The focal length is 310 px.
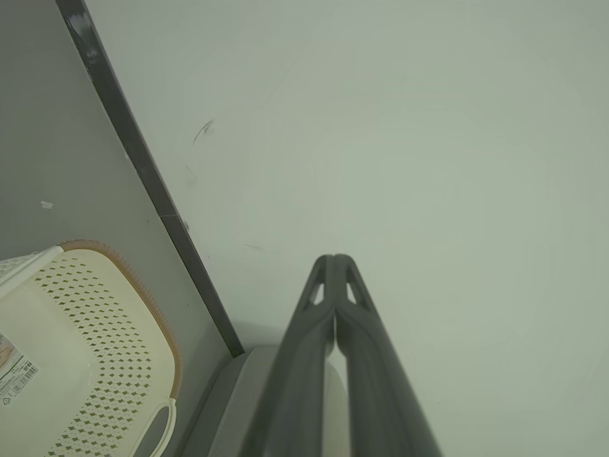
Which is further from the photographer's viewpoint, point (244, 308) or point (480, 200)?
point (244, 308)

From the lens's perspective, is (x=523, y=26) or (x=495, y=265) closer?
(x=523, y=26)

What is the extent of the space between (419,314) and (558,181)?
414mm

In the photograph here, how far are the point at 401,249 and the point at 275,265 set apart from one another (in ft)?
0.96

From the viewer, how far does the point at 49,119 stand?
501mm

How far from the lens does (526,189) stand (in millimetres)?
480

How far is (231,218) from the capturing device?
0.69 meters

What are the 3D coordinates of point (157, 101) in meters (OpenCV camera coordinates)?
(-0.259, -0.224, 0.568)

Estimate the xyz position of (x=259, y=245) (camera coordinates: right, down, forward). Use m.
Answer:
(-0.097, 0.041, 0.714)

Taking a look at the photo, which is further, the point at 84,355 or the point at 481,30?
the point at 84,355

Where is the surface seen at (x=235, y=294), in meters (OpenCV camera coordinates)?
(-0.174, 0.173, 0.831)

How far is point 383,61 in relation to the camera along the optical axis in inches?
17.59

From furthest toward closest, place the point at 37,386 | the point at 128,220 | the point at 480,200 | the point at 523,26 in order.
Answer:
the point at 128,220 > the point at 480,200 > the point at 37,386 > the point at 523,26

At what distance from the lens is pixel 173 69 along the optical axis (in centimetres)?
52.6

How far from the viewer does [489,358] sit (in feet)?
2.33

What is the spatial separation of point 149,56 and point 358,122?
1.186 feet

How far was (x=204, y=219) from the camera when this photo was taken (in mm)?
705

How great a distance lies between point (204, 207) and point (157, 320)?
27.0 cm

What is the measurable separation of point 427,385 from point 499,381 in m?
0.19

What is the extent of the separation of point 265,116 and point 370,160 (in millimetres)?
198

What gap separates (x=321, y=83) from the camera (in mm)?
487

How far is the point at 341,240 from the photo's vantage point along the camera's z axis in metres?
0.66

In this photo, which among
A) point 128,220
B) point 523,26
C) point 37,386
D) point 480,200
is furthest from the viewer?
point 128,220
